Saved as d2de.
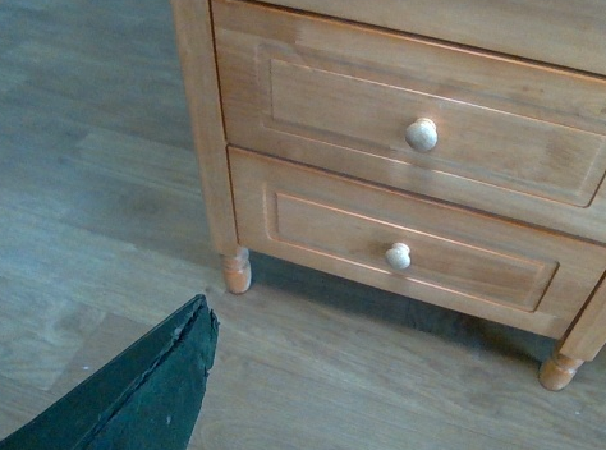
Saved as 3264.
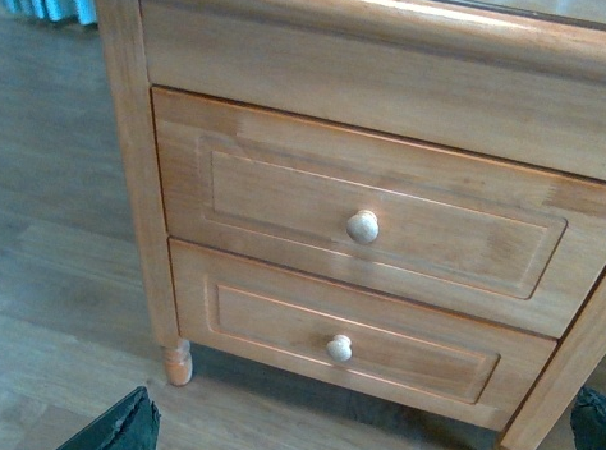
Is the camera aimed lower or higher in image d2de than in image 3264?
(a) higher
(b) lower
b

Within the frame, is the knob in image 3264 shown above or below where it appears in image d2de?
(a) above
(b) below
b

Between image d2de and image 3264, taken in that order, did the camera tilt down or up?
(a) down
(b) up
b

